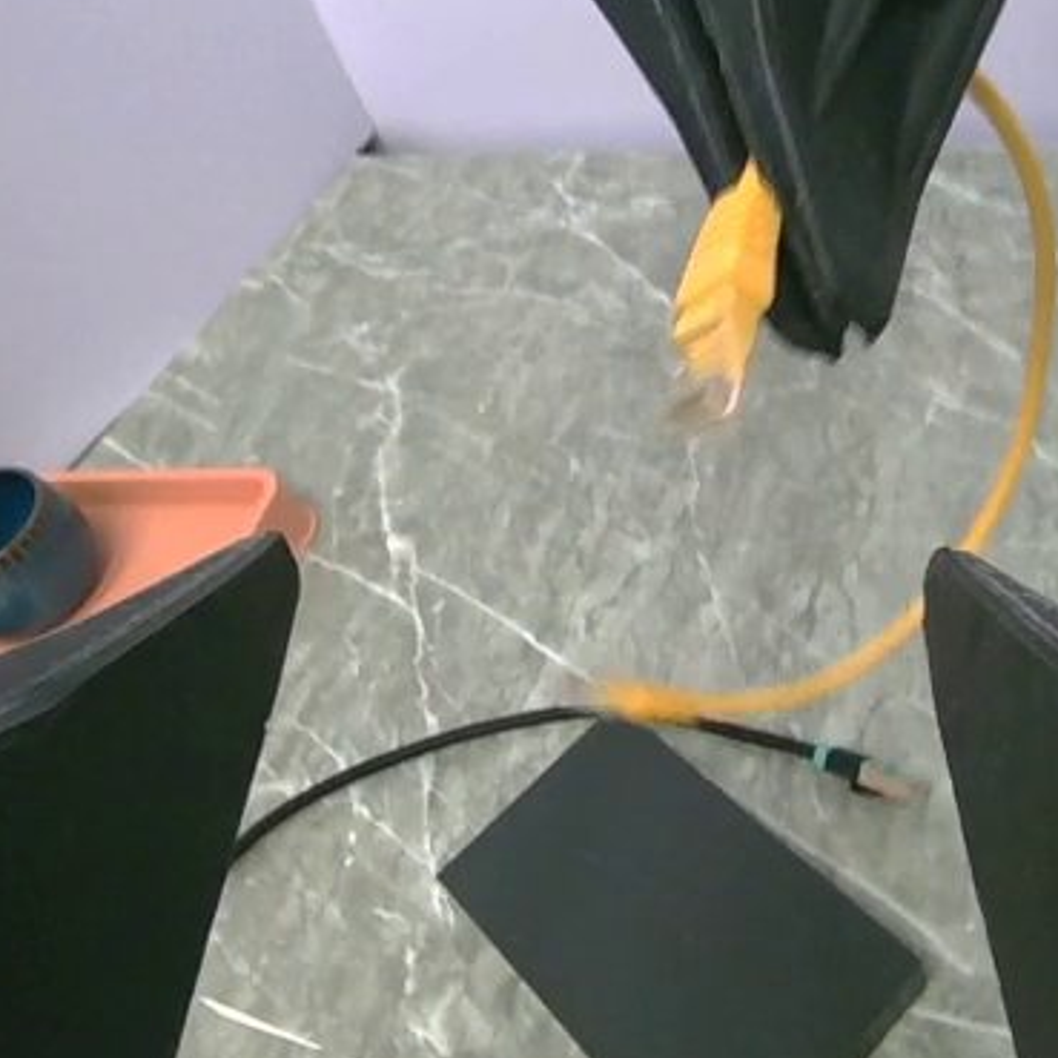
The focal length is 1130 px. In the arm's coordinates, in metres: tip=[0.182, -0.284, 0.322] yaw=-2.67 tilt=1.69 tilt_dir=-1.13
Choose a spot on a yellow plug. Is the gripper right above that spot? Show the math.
Yellow plug: at (726, 291)
Where the gripper would land: below the image
Error right in the image ~ 0.021 m
Error up in the image ~ 0.037 m
Image right, in the arm's axes = (cos(yaw), sin(yaw)) = (cos(-2.67), sin(-2.67)) = (-0.891, -0.454)
Image up, in the arm's axes = (-sin(yaw), cos(yaw)) = (0.454, -0.891)
Move = error right * image right + error up * image up = 0.021 * (-0.891, -0.454) + 0.037 * (0.454, -0.891) = (-0.002, -0.043) m
Target = tip + move = (0.182, -0.284) + (-0.002, -0.043) = (0.180, -0.327) m
Distance to move = sqrt((-0.002)**2 + (-0.043)**2) = 0.043 m
Lined up (within 0.02 m)? 0.043 >= 0.02, so no
